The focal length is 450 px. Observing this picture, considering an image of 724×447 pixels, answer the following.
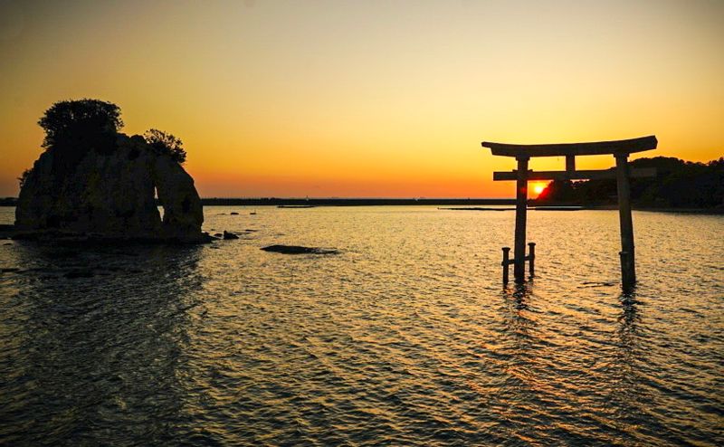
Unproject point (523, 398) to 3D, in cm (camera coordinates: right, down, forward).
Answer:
(357, 387, 1002)

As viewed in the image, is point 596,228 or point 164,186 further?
point 596,228

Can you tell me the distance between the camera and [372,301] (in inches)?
814

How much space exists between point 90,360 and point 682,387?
49.5ft

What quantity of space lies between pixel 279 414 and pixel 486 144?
1941cm

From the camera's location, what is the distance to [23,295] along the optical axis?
21.7 metres

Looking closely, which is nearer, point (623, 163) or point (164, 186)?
point (623, 163)

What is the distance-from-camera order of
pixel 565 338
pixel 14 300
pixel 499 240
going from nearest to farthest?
pixel 565 338 < pixel 14 300 < pixel 499 240

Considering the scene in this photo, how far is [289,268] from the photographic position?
3159 cm

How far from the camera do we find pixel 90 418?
9.12m

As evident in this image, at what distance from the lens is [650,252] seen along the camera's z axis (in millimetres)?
39250

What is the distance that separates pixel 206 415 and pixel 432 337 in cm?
774

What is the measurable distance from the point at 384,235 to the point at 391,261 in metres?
28.8

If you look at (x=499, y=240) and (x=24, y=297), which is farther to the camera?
(x=499, y=240)

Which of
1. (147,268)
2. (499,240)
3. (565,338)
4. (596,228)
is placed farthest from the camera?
(596,228)

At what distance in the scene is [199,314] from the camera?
18.3 m

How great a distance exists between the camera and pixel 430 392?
10.4 meters

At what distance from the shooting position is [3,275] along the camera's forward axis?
89.1ft

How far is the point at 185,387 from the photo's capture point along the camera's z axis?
10.7 metres

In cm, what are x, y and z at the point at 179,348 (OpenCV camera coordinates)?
(-553, 380, 1374)

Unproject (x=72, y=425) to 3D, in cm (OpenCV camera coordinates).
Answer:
(-562, 393, 880)

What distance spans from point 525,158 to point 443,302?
947cm

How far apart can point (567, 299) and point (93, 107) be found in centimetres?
5849
